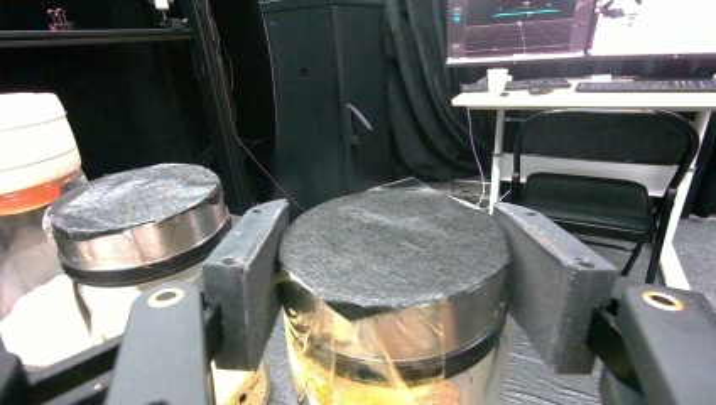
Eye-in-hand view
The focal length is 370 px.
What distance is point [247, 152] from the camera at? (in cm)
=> Somewhere near 166.2 cm.
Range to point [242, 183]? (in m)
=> 1.638 m.
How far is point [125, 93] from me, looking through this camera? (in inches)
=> Maybe 49.1 in.
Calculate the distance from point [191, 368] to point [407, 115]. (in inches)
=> I get 89.3 in.
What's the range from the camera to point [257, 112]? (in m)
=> Close to 1.690 m.
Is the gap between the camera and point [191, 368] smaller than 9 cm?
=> Yes.
